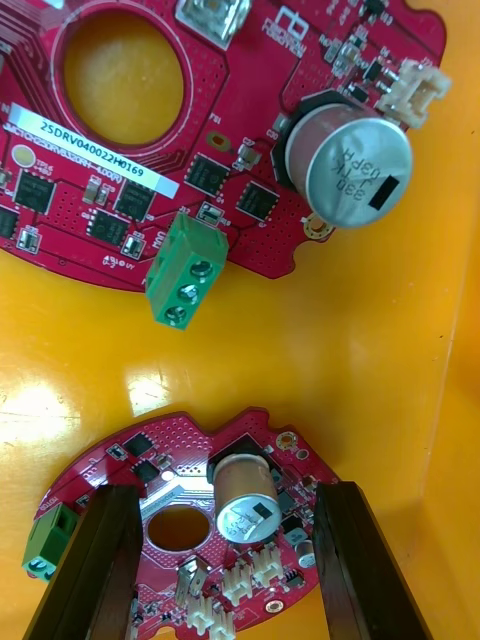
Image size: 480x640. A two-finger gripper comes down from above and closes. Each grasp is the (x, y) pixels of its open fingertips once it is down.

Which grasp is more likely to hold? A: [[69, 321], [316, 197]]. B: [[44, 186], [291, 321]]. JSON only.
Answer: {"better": "B", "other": "blocked"}

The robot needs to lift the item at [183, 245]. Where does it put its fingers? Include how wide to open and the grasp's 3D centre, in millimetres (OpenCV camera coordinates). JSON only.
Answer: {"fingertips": [[103, 226], [258, 297]], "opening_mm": 33, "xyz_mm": [-8, -9, 75]}

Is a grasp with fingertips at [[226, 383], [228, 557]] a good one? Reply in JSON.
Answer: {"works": true}

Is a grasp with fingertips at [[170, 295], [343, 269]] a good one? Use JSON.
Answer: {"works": false, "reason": "misses"}

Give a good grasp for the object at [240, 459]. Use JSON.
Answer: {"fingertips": [[171, 492], [312, 465]]}

